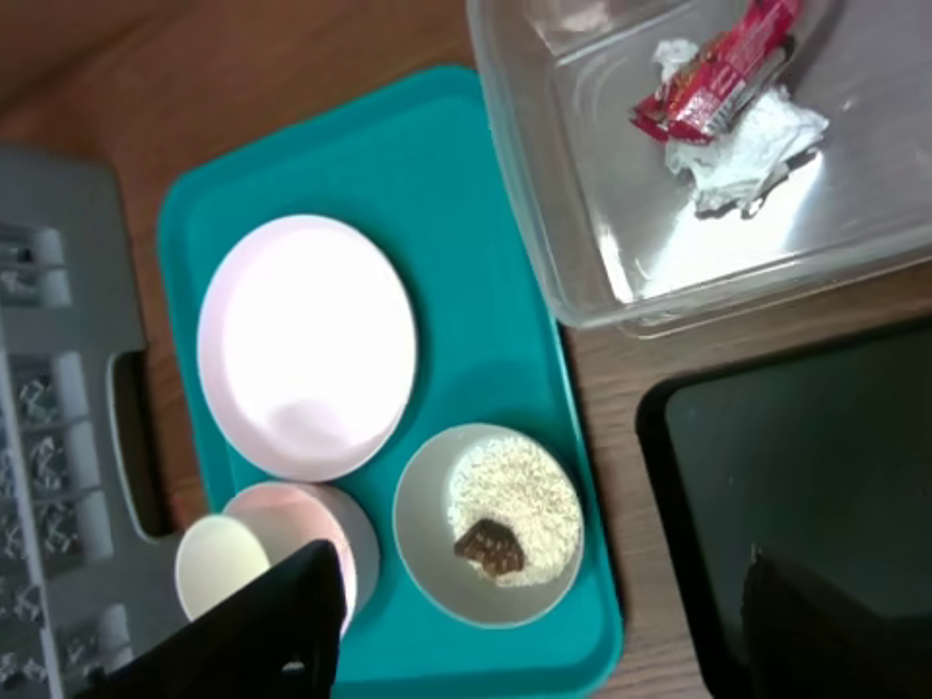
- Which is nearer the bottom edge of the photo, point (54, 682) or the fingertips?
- Point (54, 682).
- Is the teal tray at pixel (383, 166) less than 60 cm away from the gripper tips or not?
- Yes.
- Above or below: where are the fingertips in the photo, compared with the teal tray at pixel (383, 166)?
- Below.
